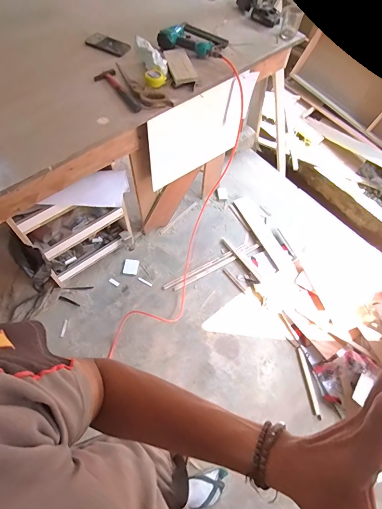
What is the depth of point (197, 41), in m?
1.18
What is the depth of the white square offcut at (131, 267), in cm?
171.2
